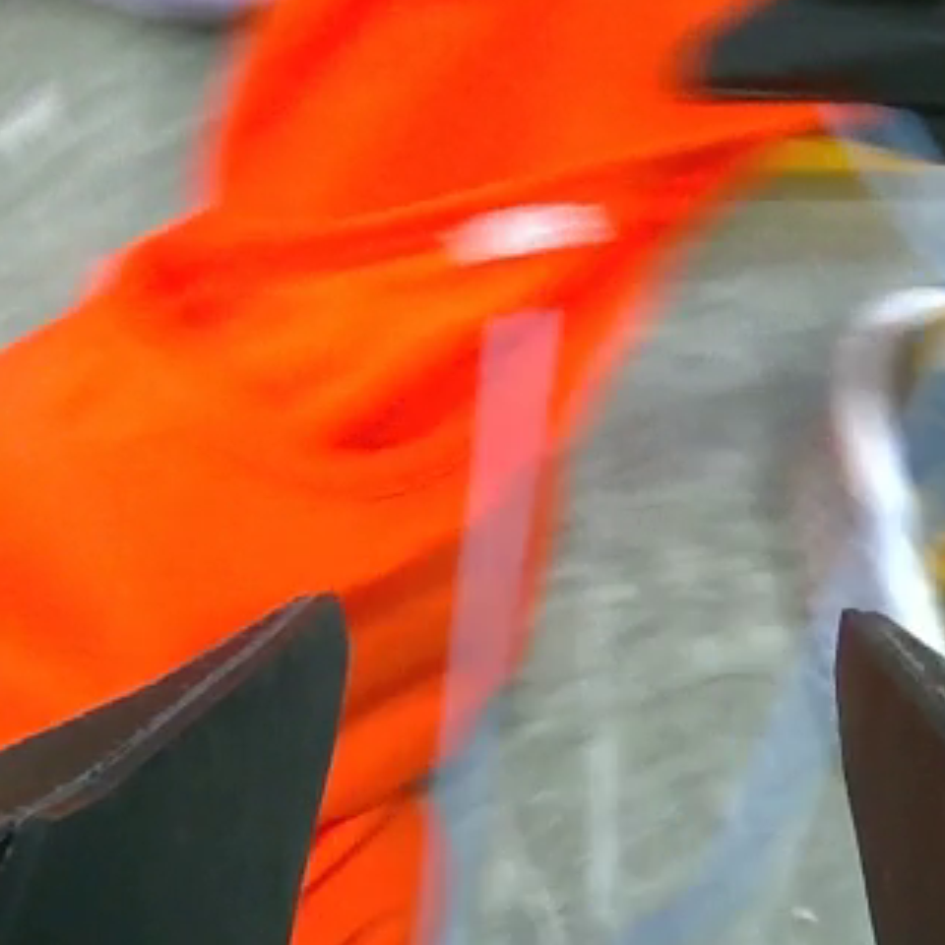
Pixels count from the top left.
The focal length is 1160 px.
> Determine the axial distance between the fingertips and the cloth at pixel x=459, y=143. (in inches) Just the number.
7.6
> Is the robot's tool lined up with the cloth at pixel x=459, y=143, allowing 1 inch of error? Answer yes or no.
No
